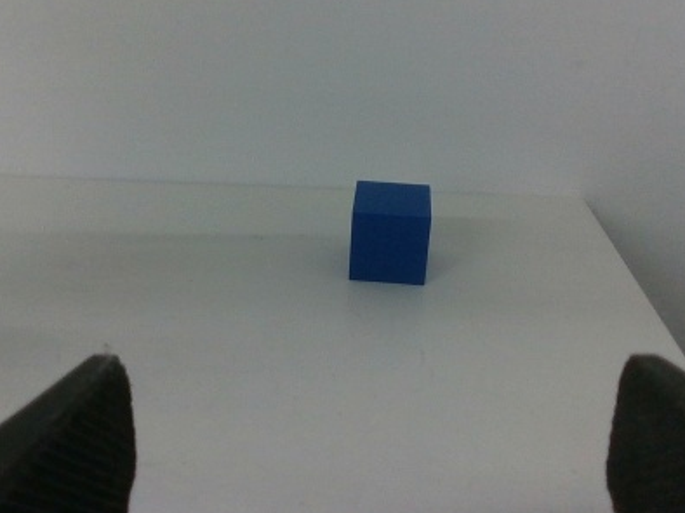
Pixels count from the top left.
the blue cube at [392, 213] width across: 5 centimetres
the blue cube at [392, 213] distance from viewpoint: 49 centimetres
